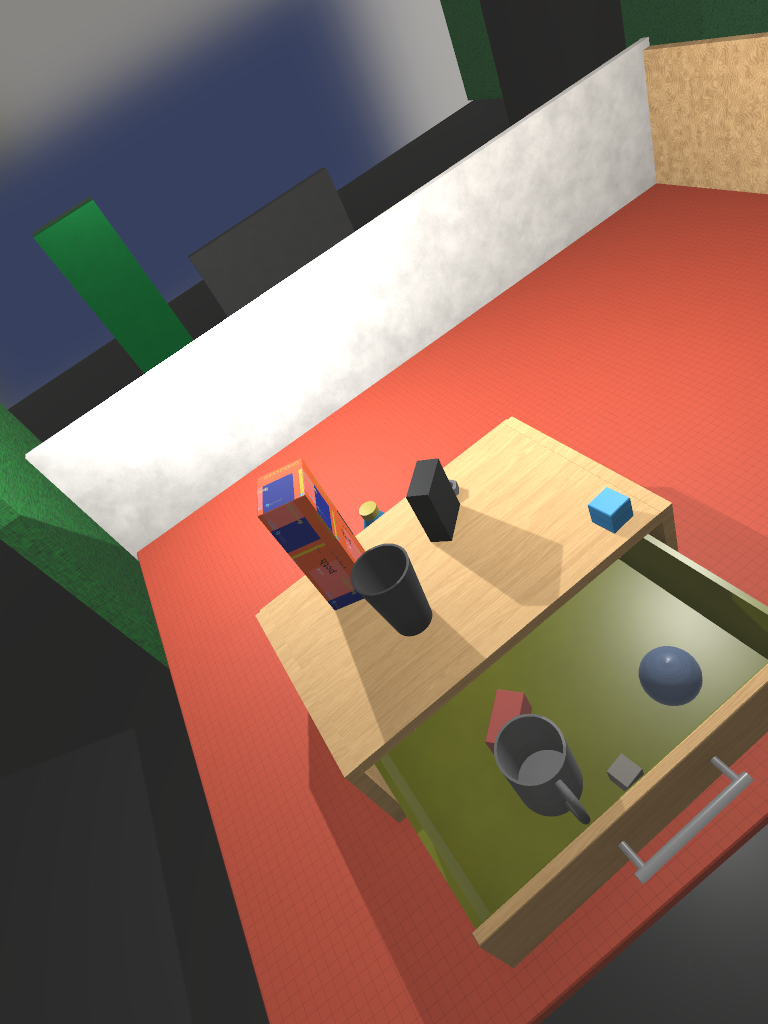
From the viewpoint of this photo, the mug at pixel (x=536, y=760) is 727 millimetres away.
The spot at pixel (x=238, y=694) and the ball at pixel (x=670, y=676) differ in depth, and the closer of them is the ball at pixel (x=670, y=676).
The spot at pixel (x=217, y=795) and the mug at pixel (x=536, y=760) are 477 millimetres apart.
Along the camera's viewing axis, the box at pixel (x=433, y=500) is 783 millimetres out.
